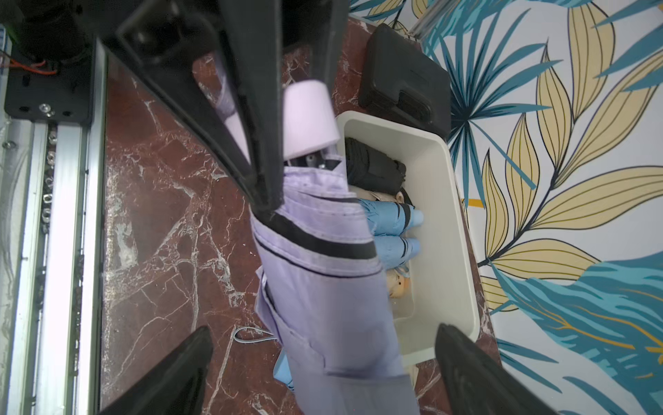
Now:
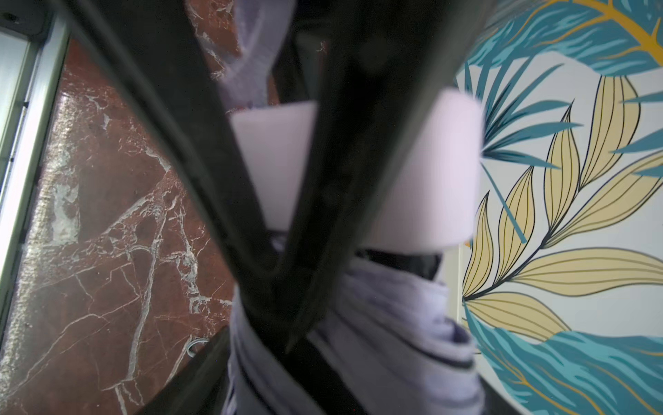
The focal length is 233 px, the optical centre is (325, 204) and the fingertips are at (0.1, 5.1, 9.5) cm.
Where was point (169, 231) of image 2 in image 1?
[202, 244]
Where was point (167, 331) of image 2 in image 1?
[216, 324]
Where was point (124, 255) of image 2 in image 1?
[172, 268]
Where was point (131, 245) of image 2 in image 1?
[175, 260]
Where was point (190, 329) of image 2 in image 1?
[233, 320]
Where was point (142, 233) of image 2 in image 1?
[182, 249]
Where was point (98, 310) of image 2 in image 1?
[162, 313]
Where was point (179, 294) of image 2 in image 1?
[219, 293]
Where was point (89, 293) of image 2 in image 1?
[152, 301]
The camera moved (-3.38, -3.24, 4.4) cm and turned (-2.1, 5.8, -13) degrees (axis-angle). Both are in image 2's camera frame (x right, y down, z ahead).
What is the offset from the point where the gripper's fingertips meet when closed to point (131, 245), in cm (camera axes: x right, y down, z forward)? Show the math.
In image 1: (175, 260)
Lens distortion: small, but non-square pixels can throw off triangulation
Depth ≈ 24.6 cm
Right of the camera ≈ -20.6 cm
Down from the camera ≈ 4.1 cm
Offset = (right, down, depth) - fingertips = (-20.6, 4.1, 24.6) - (0.1, 5.1, 9.5) = (-20.7, -1.0, 15.1) cm
Would the fingertips close on that exact spot? no
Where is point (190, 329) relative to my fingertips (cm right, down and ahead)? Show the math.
In image 1: (233, 320)
Lens distortion: small
Without the rotation = (233, 320) rotated by (2.1, -5.8, 13) degrees = (182, 288)
Parallax in y = 288 - 329 = -41 px
Pixels from centre = 288 - 204 = 84 px
Depth = (focal length × move down - pixels from centre × move ahead) / parallax = (233 × (-3.24) - 84 × 4.4) / (-41) = (-754.92 - 369.6) / (-41) = -1124.52 / (-41) = 27.4 cm
Right of the camera ≈ -16.0 cm
Down from the camera ≈ 13.8 cm
Offset = (right, down, depth) - fingertips = (-16.0, 13.8, 27.4) - (0.1, 5.1, 9.5) = (-16.1, 8.7, 17.9) cm
Would the fingertips close on that exact spot? no
